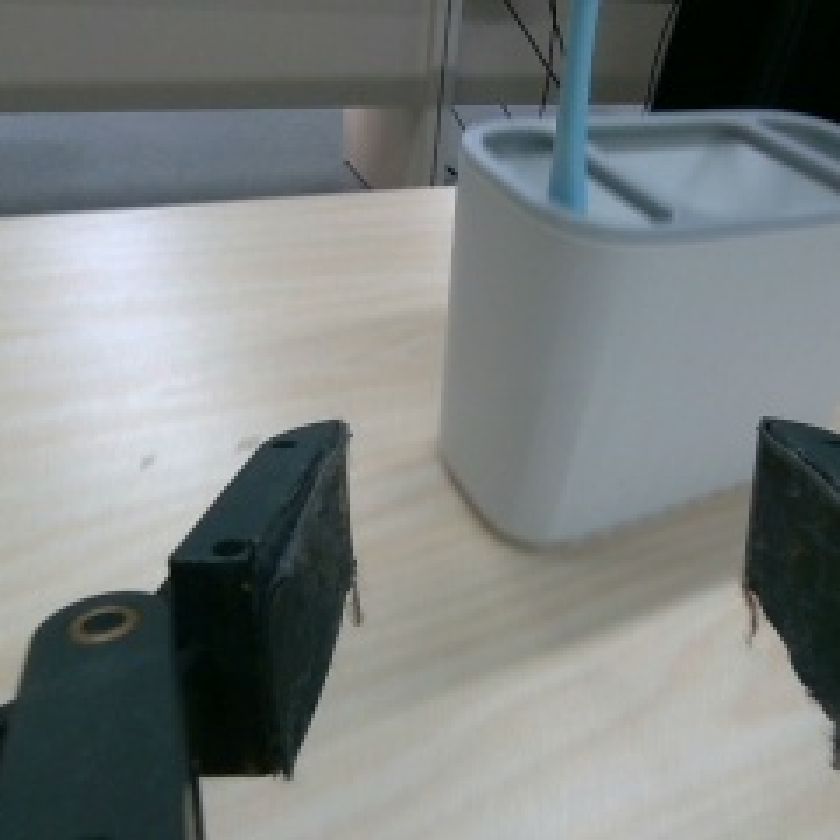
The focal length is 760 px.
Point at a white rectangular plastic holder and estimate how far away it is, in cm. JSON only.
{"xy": [670, 316], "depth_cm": 19.4}
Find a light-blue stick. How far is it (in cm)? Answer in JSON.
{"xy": [568, 173], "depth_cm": 19.5}
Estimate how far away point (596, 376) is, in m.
0.198
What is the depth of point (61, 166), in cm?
195.0
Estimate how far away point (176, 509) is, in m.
0.238
